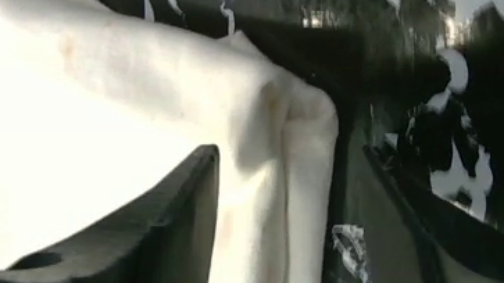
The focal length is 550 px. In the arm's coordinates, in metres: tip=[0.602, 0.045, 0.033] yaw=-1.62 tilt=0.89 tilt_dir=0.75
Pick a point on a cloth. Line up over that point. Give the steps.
Cloth: pixel (74, 101)
Where the gripper would land: (306, 145)
Offset right in the image ≈ -0.100 m
Offset up in the image ≈ -0.004 m
Image right, in the arm's axes = (cos(yaw), sin(yaw)) = (cos(-1.62), sin(-1.62)) = (-0.049, -0.999)
Image up, in the arm's axes = (-sin(yaw), cos(yaw)) = (0.999, -0.049)
Move = offset right × image right + offset up × image up = -0.100 × (-0.049, -0.999) + (-0.004) × (0.999, -0.049) = (0.001, 0.100) m
New position = tip + move = (0.602, 0.045) + (0.001, 0.100) = (0.603, 0.145) m
Distance to move = √(0.001² + 0.100²) = 0.100 m
Lined up before the move (within 0.02 m)? 0.100 ≥ 0.02, so no
